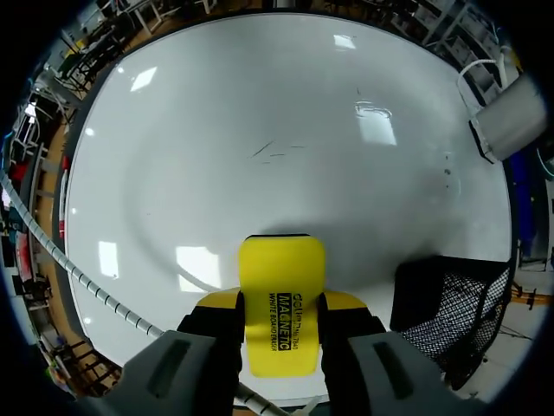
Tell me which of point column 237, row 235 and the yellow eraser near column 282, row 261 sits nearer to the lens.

The yellow eraser near column 282, row 261

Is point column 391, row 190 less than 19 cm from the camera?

Yes

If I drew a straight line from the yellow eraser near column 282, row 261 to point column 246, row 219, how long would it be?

About 5.6 cm

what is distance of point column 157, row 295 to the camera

About 12.9 cm

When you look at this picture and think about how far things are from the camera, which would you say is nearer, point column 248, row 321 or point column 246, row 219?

Point column 248, row 321

